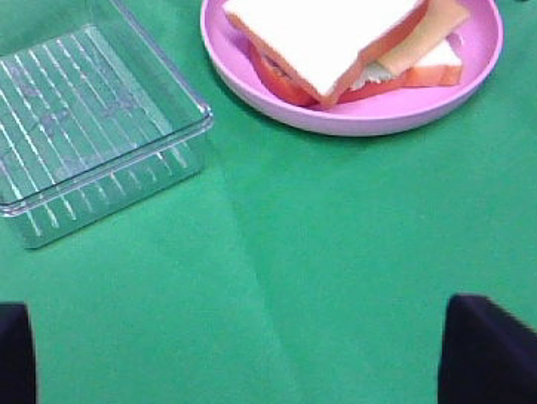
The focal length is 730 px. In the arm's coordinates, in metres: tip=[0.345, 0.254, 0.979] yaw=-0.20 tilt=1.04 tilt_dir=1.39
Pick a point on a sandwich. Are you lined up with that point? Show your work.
Sandwich: pixel (341, 30)
Spot straight below the gripper: below the image
Offset right in the image ≈ 0.069 m
Offset up in the image ≈ 0.305 m
Image right, in the arm's axes = (cos(yaw), sin(yaw)) = (cos(-0.20), sin(-0.20)) = (0.980, -0.199)
Image up, in the arm's axes = (-sin(yaw), cos(yaw)) = (0.199, 0.980)
Move = offset right × image right + offset up × image up = 0.069 × (0.980, -0.199) + 0.305 × (0.199, 0.980) = (0.128, 0.285) m
Goal = tip + move = (0.345, 0.254) + (0.128, 0.285) = (0.473, 0.539) m
Distance to move = √(0.128² + 0.285²) = 0.312 m
Lined up (within 0.02 m)? 0.312 ≥ 0.02, so no
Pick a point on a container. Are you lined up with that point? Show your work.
Container: pixel (80, 122)
Spot straight below the gripper: below the image
Offset right in the image ≈ -0.103 m
Offset up in the image ≈ 0.277 m
Image right, in the arm's axes = (cos(yaw), sin(yaw)) = (cos(-0.20), sin(-0.20)) = (0.980, -0.199)
Image up, in the arm's axes = (-sin(yaw), cos(yaw)) = (0.199, 0.980)
Move = offset right × image right + offset up × image up = -0.103 × (0.980, -0.199) + 0.277 × (0.199, 0.980) = (-0.046, 0.292) m
Goal = tip + move = (0.345, 0.254) + (-0.046, 0.292) = (0.299, 0.546) m
Distance to move = √((-0.046)² + 0.292²) = 0.296 m
Lined up (within 0.02 m)? 0.296 ≥ 0.02, so no
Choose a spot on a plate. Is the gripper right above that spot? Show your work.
Plate: pixel (404, 109)
Spot straight below the gripper: below the image
Offset right in the image ≈ 0.115 m
Offset up in the image ≈ 0.280 m
Image right, in the arm's axes = (cos(yaw), sin(yaw)) = (cos(-0.20), sin(-0.20)) = (0.980, -0.199)
Image up, in the arm's axes = (-sin(yaw), cos(yaw)) = (0.199, 0.980)
Move = offset right × image right + offset up × image up = 0.115 × (0.980, -0.199) + 0.280 × (0.199, 0.980) = (0.168, 0.252) m
Goal = tip + move = (0.345, 0.254) + (0.168, 0.252) = (0.513, 0.506) m
Distance to move = √(0.168² + 0.252²) = 0.303 m
Lined up (within 0.02 m)? 0.303 ≥ 0.02, so no
